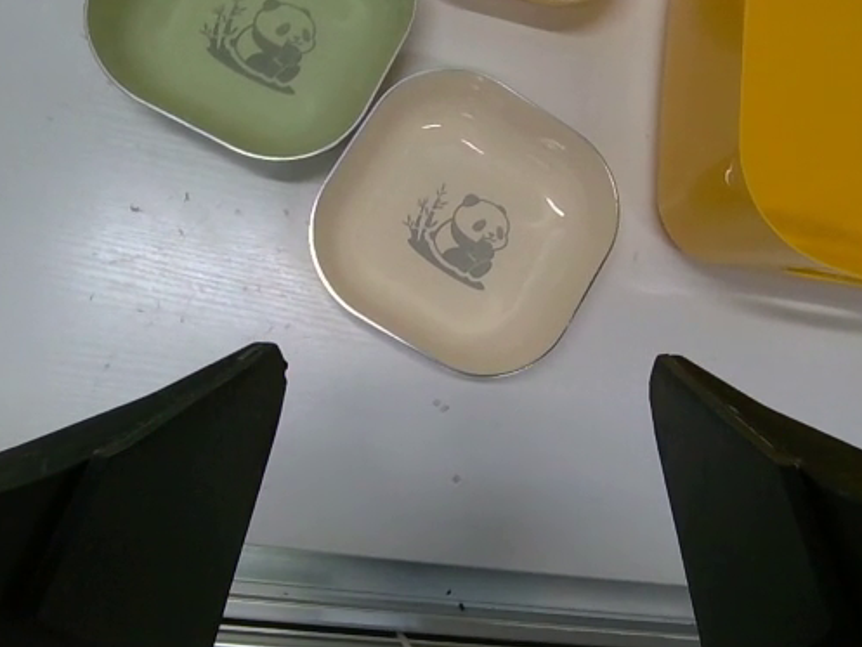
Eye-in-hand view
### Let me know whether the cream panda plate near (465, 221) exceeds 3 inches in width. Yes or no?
yes

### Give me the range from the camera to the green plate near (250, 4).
around 14.5 inches

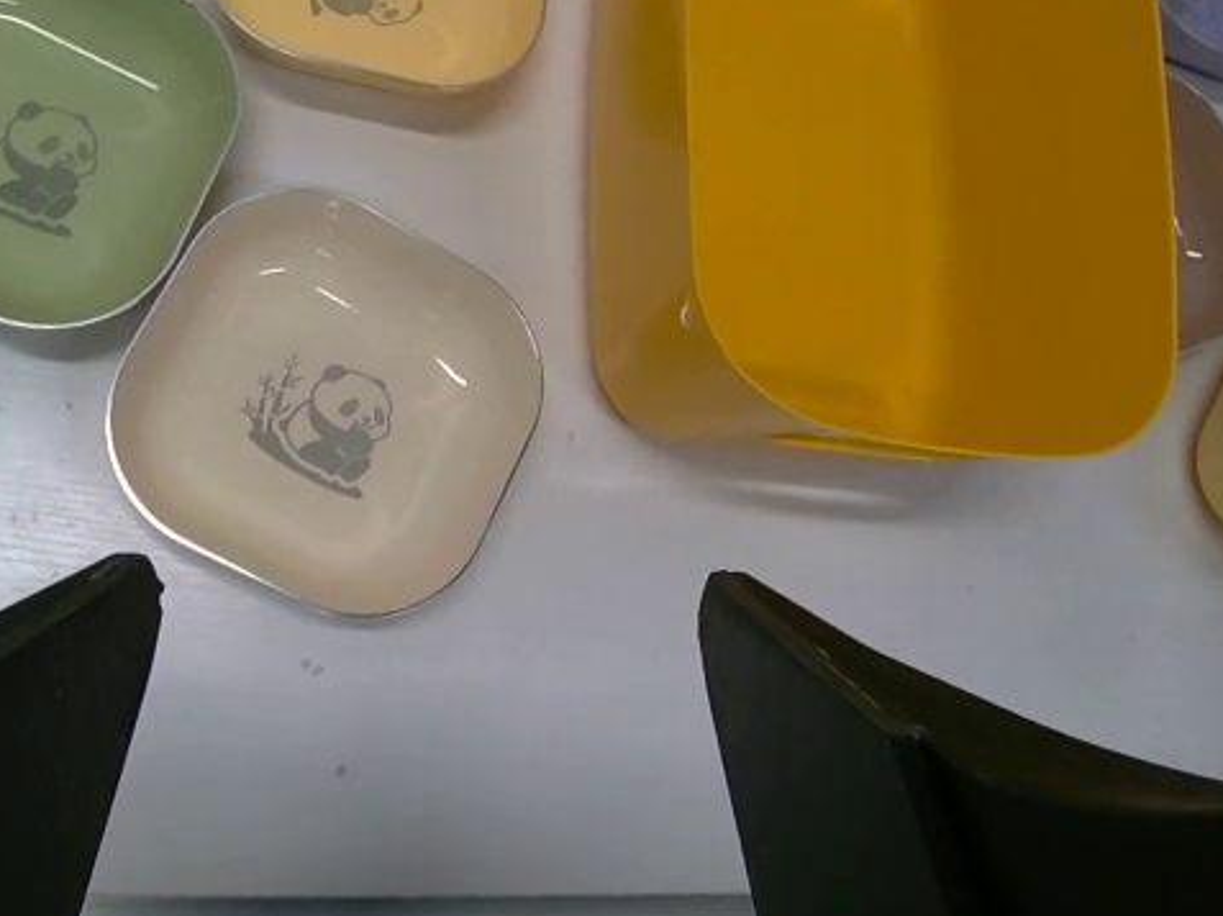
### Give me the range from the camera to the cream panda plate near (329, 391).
around 15.7 inches

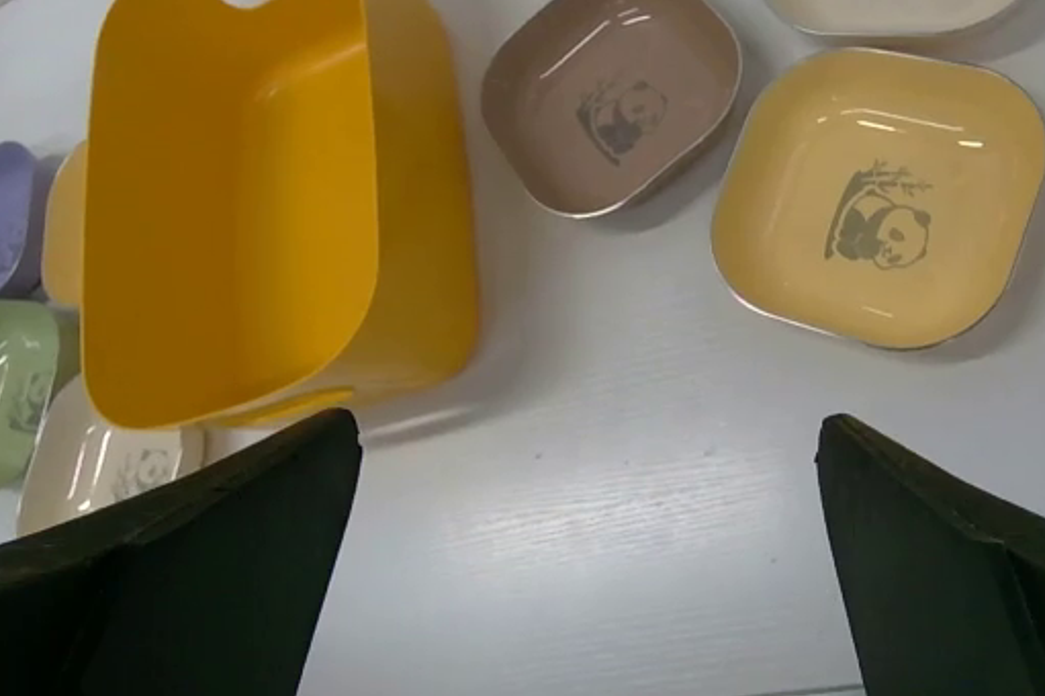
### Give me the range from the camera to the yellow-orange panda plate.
around 16.4 inches

